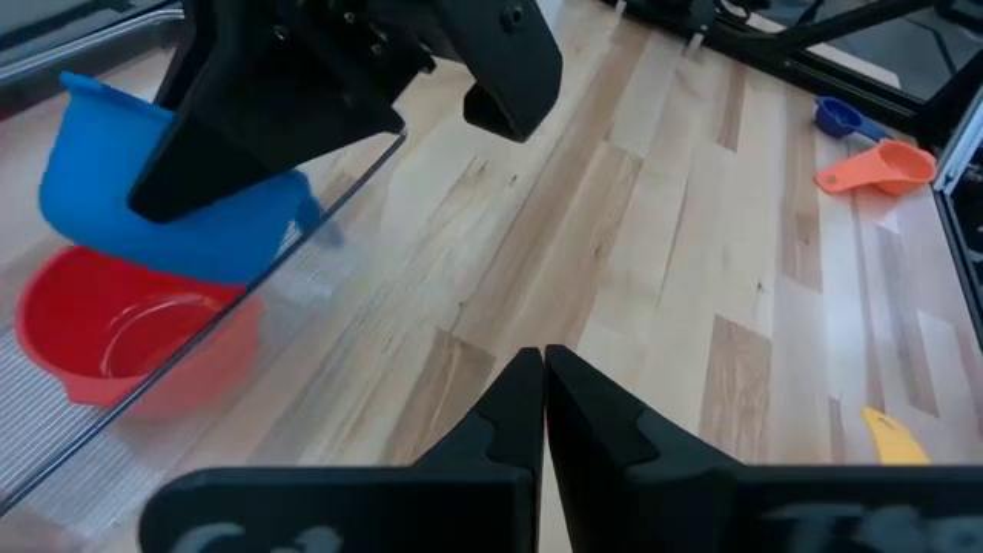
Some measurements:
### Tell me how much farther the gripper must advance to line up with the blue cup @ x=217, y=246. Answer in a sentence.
The blue cup @ x=217, y=246 is 6.6 centimeters ahead.

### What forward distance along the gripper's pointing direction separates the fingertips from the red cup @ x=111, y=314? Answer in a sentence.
It's 12.9 centimeters.

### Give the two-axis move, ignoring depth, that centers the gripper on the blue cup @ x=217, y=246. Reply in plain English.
10.5 centimeters to the left and 0.9 centimeters up to line up with the blue cup @ x=217, y=246.

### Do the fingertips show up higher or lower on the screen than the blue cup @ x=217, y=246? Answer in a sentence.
The fingertips are lower in the camera image.

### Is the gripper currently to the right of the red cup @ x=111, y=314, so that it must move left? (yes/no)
yes

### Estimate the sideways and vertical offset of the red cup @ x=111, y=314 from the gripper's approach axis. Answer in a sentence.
In the gripper's own frame, pointing the fingers straight at the red cup @ x=111, y=314 calls for a shift of 20.3 centimeters to the left and 4.4 centimeters down.

